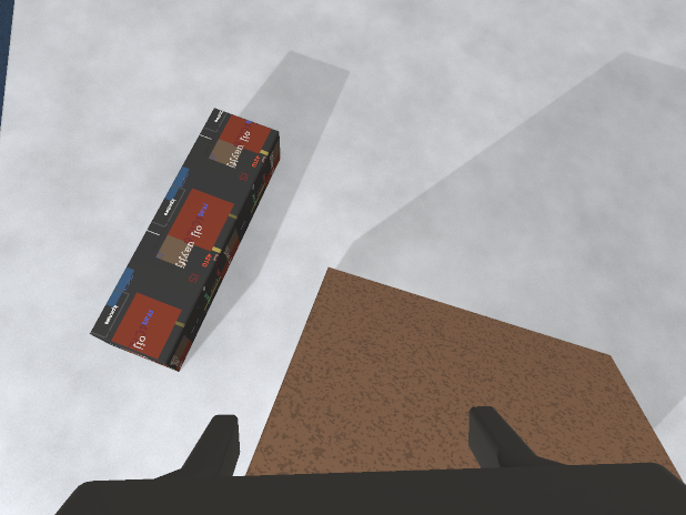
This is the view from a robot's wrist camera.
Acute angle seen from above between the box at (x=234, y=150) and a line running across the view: 70 degrees
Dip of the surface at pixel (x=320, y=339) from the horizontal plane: 44 degrees
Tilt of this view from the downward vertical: 21 degrees
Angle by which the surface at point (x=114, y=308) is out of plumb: 90 degrees
